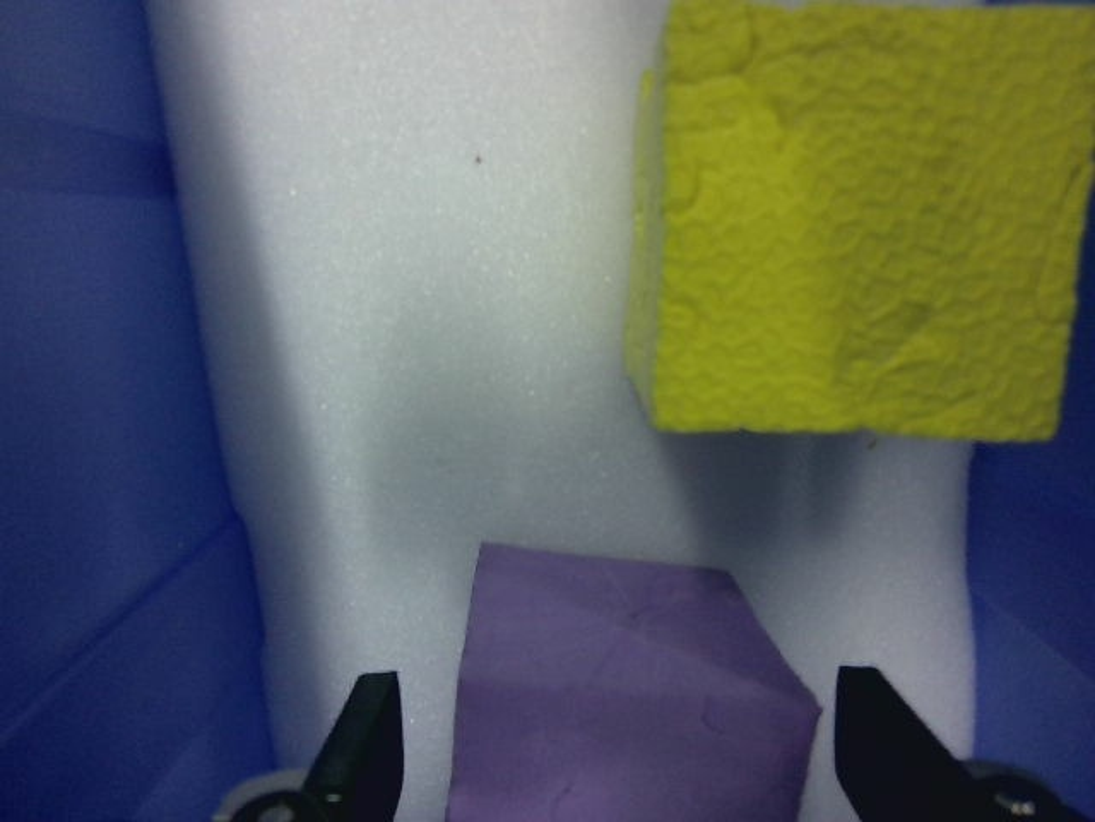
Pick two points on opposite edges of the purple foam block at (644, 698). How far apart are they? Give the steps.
Real span: about 6.0 cm
Opposite edges: (459, 682), (818, 713)
Apparent span = sqrt((818 - 459)^2 + (713 - 682)^2) = 360 px
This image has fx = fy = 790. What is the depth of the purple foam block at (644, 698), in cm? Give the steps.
Distance = focal length * real span / apparent span = 790 * 6.0 / 360 = 13.2 cm
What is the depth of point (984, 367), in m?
0.115
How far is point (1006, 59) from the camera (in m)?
0.106
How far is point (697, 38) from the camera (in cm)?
10.7
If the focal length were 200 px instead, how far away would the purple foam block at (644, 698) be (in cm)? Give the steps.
Distance = focal length * real span / apparent span = 200 * 6.0 / 360 = 3.3 cm
